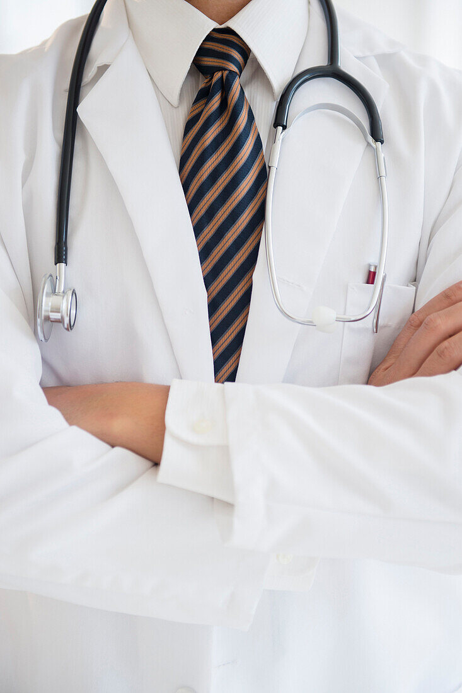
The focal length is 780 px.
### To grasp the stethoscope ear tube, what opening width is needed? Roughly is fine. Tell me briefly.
Somewhere near 88 mm.

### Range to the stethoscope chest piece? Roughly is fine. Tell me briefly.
539 mm, roughly.

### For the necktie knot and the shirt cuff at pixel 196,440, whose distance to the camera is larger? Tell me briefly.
The necktie knot, I'd say.

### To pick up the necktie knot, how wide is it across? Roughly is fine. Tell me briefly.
45 mm wide.

